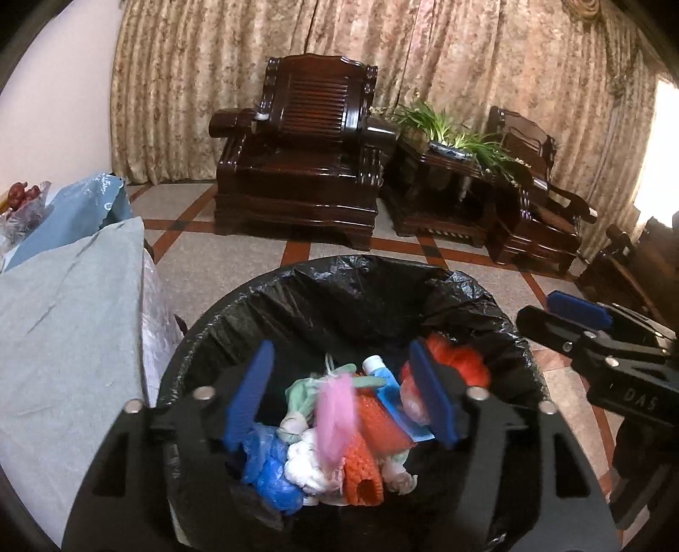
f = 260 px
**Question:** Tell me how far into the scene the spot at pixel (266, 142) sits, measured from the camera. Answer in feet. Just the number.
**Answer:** 4.7

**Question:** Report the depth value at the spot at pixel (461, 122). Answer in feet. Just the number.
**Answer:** 5.0

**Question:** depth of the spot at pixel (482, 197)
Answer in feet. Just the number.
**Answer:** 5.0

